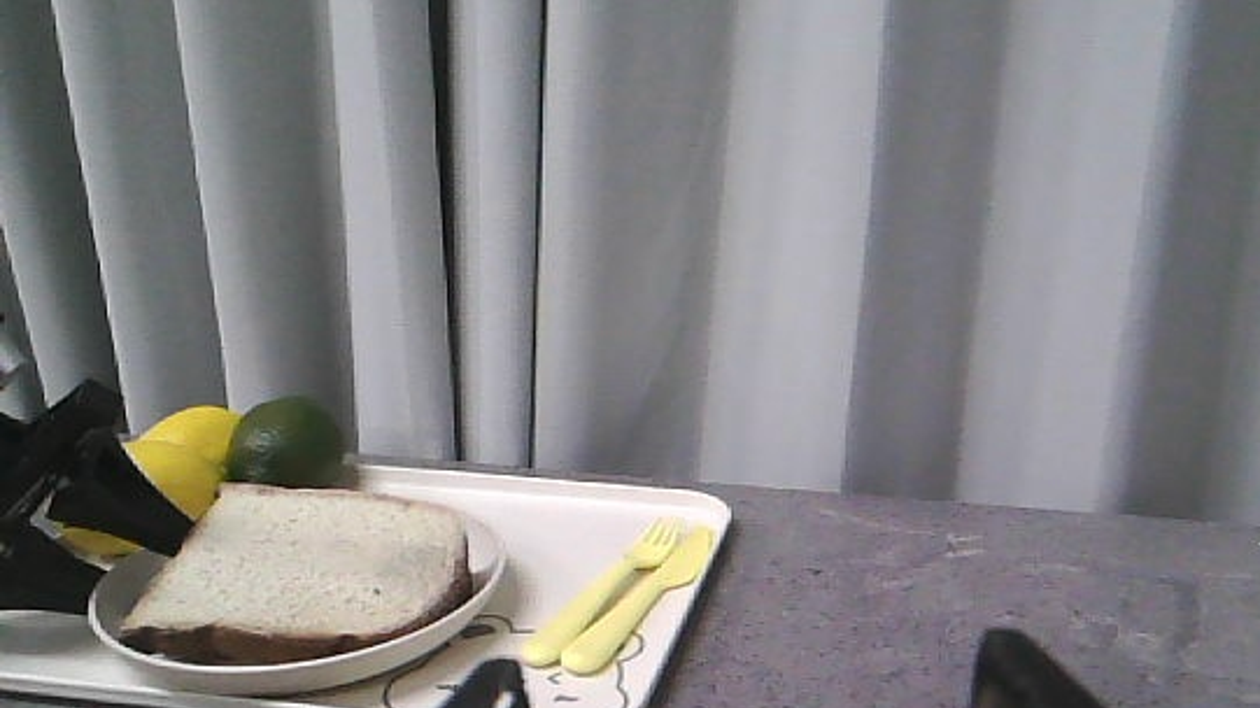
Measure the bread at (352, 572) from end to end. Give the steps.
Real size ≈ 14.4 cm
Edge pixels: (159, 572), (469, 572)
Apparent size = 469 − 159 = 310 px
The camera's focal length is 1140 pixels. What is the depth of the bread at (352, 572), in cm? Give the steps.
Distance = focal length × real size ÷ apparent size = 1140 × 14.4 ÷ 310 = 53.0 cm
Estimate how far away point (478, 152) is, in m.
0.741
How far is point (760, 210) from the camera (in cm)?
77.0
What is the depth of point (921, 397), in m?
0.785
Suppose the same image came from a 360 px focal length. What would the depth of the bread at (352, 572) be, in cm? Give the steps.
Distance = focal length × real size ÷ apparent size = 360 × 14.4 ÷ 310 = 16.7 cm
